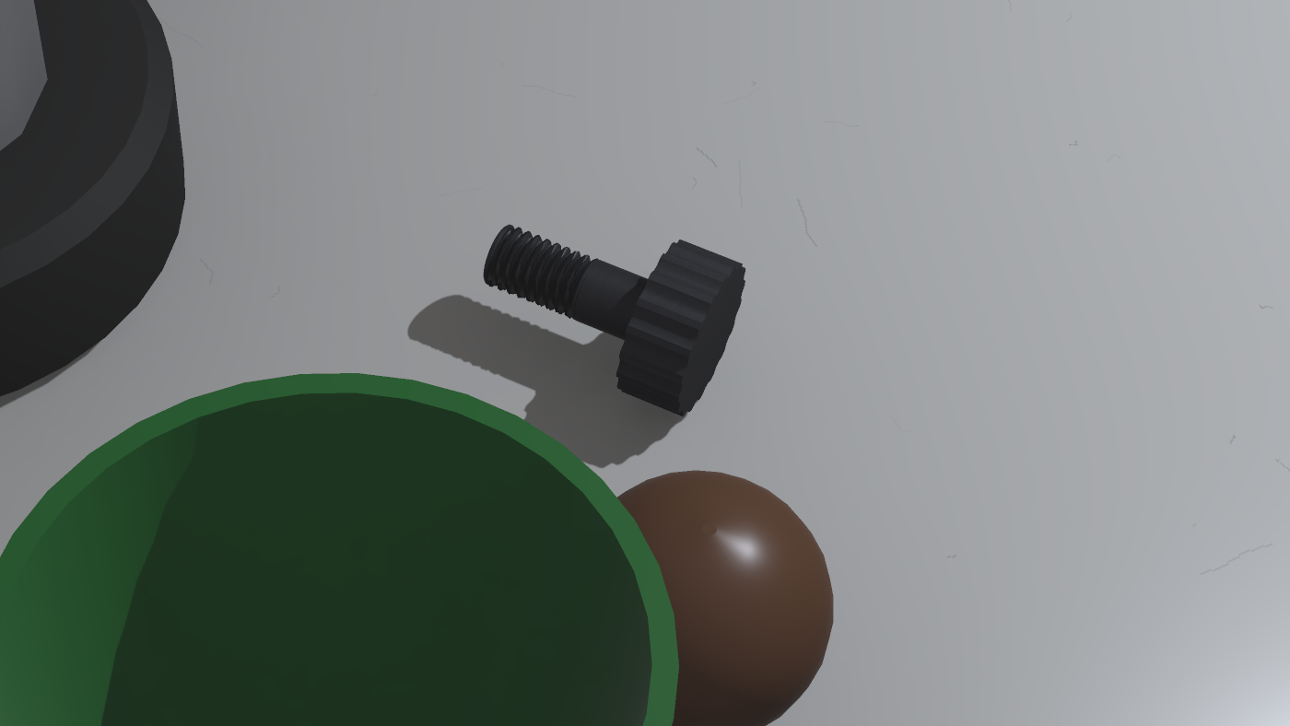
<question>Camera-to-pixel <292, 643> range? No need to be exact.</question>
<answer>The camera is 32 cm from pixel <292, 643>.</answer>
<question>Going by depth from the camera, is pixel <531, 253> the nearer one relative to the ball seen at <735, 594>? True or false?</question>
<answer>false</answer>
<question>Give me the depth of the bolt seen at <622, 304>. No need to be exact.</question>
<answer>Somewhere near 42 cm.</answer>
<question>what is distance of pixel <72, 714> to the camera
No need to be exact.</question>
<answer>Somewhere near 29 cm.</answer>
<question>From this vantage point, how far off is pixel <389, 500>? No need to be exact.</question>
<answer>Looks like 30 cm.</answer>
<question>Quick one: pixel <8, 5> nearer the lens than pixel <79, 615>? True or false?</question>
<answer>false</answer>
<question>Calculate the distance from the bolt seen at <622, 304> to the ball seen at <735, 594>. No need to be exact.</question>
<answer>roughly 8 cm</answer>
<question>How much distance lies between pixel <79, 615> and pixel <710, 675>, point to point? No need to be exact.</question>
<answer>Roughly 11 cm.</answer>
